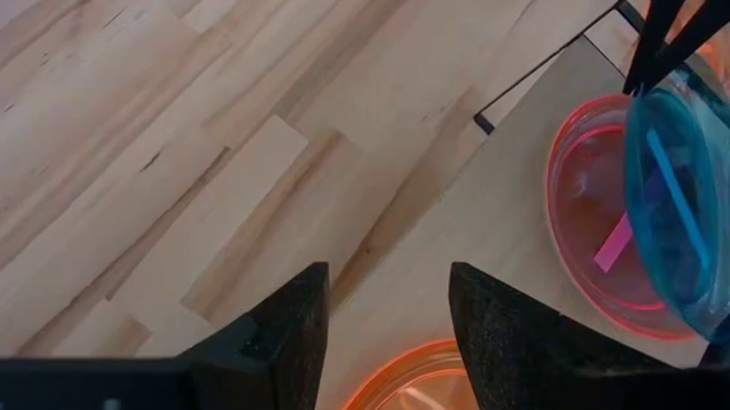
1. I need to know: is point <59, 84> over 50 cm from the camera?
nope
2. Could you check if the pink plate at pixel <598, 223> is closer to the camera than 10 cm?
nope
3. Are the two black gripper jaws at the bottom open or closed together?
Open
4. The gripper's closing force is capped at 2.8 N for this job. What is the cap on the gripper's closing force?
The closing force is capped at 2.8 N.
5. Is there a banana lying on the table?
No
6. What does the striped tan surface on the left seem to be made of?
Wood
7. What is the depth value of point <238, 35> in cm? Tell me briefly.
Looks like 38.7 cm.
